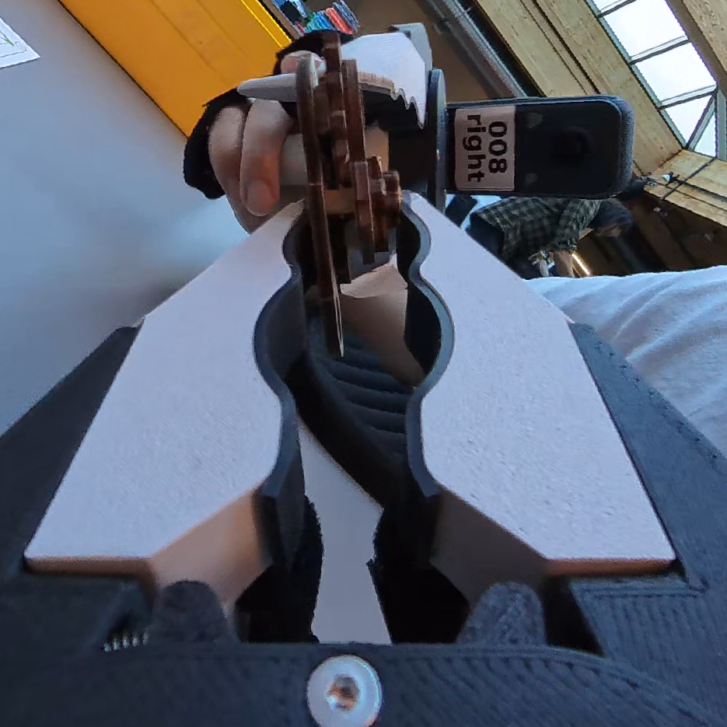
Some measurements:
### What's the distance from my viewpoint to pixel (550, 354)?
Around 9.0 centimeters

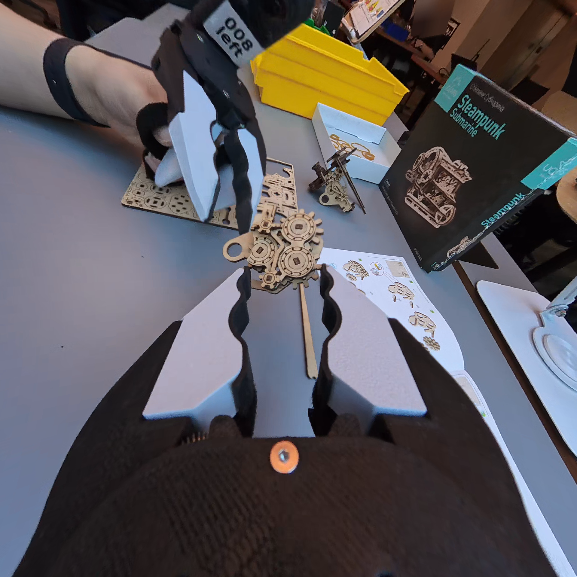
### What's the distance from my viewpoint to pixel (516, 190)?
Around 23.0 centimeters

